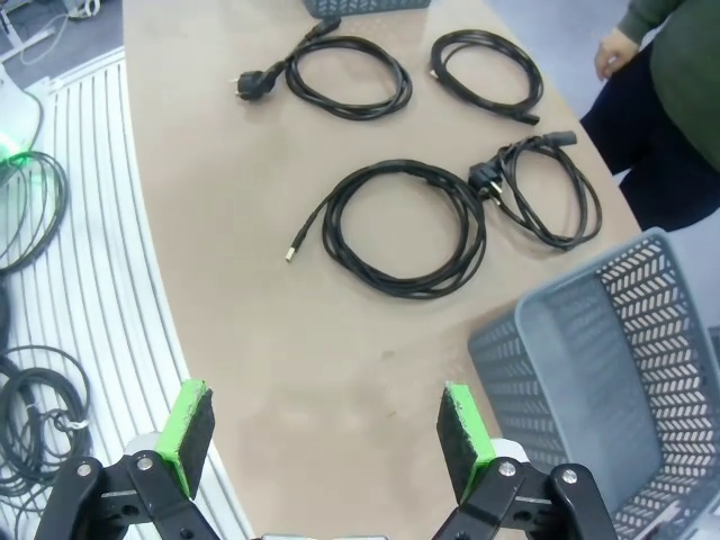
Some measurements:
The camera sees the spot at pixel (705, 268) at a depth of 151 cm.
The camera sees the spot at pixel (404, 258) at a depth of 43 cm.
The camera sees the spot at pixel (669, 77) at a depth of 50 cm.
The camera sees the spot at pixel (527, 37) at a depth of 167 cm.
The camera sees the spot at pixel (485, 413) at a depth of 39 cm.
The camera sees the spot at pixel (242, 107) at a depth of 46 cm.
